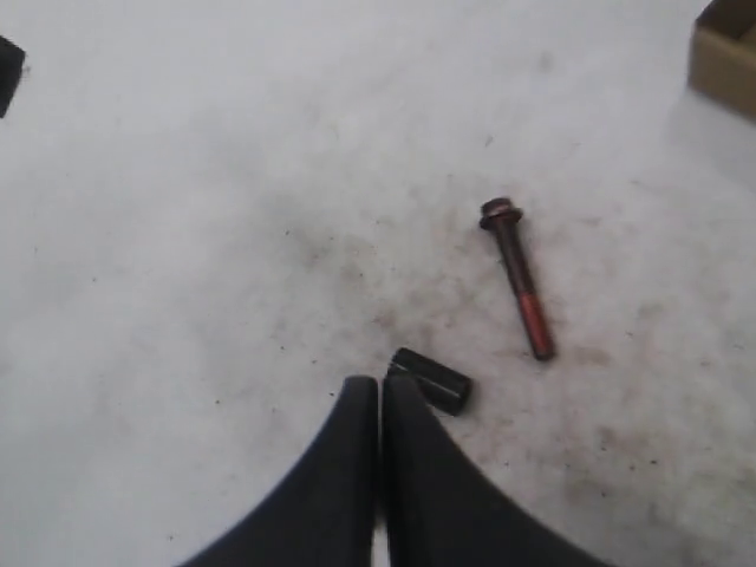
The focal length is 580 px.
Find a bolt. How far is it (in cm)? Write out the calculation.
Pixel: (520, 278)
Opposite edges: (495, 198), (534, 355)
Span in the image = sqrt((534 - 495)^2 + (355 - 198)^2) = 162 px
True span ≈ 7.6 cm
Distance from the camera = focal length * true span / span in the image = 580 * 7.6 / 162 = 27.2 cm
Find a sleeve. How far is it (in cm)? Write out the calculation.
Pixel: (434, 380)
Opposite edges: (391, 362), (468, 400)
Span in the image = sqrt((468 - 391)^2 + (400 - 362)^2) = 86 px
True span ≈ 3.8 cm
Distance from the camera = focal length * true span / span in the image = 580 * 3.8 / 86 = 25.6 cm
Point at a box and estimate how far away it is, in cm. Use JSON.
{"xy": [727, 60], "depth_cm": 23.9}
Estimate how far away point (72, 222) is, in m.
0.40
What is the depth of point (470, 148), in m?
0.31
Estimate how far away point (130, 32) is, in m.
0.46
